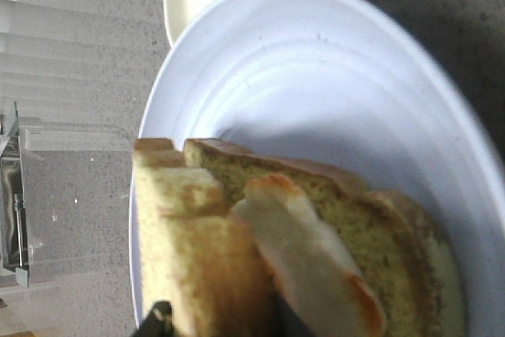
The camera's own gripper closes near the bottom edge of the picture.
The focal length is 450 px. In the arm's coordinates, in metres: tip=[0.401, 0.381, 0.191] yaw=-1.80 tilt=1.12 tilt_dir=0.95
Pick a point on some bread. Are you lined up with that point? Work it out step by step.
Bread: pixel (400, 251)
Going straight down, the gripper lands at: (321, 316)
Error right in the picture ~ 0.019 m
Error up in the picture ~ 0.020 m
Picture right, in the arm's axes = (cos(yaw), sin(yaw)) = (cos(-1.80), sin(-1.80)) = (-0.227, -0.974)
Picture up, in the arm's axes = (-sin(yaw), cos(yaw)) = (0.974, -0.227)
Move = error right * picture right + error up * picture up = 0.019 * (-0.227, -0.974) + 0.020 * (0.974, -0.227) = (0.015, -0.023) m
Target = tip + move = (0.401, 0.381) + (0.015, -0.023) = (0.416, 0.358) m
Distance to move = sqrt(0.015**2 + (-0.023)**2) = 0.027 m
Lined up (within 0.02 m)? 0.027 >= 0.02, so no
